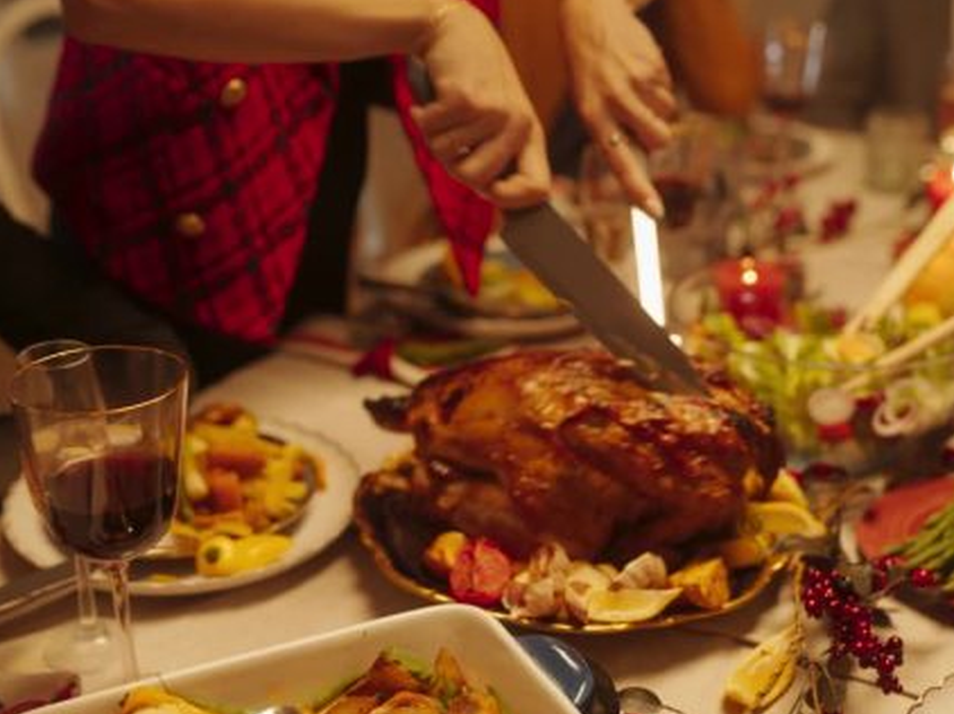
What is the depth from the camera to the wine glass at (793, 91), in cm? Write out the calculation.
Edge pixels: (798, 18), (796, 165)
Actual size across the line of sight ≈ 23.0 cm
Size in pixels = √((798 − 796)² + (165 − 18)²) = 147 px
Focal length ≈ 1410 px
Distance = focal length × actual size / size in pixels = 1410 × 23.0 / 147 = 220.6 cm
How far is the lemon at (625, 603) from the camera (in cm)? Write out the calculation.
Edge pixels: (585, 603), (677, 598)
Actual size across the line of sight ≈ 6.9 cm
Size in pixels = √((677 − 585)² + (603 − 598)²) = 92 px
Distance = focal length × actual size / size in pixels = 1410 × 6.9 / 92 = 105.8 cm
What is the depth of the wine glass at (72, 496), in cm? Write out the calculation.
Edge pixels: (72, 347), (110, 686)
Actual size across the line of sight ≈ 26.3 cm
Size in pixels = √((110 − 72)² + (686 − 347)²) = 341 px
Distance = focal length × actual size / size in pixels = 1410 × 26.3 / 341 = 108.7 cm
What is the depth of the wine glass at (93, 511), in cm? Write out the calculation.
Edge pixels: (103, 345), (93, 688)
Actual size across the line of sight ≈ 22.8 cm
Size in pixels = √((103 − 93)² + (688 − 345)²) = 343 px
Distance = focal length × actual size / size in pixels = 1410 × 22.8 / 343 = 93.7 cm
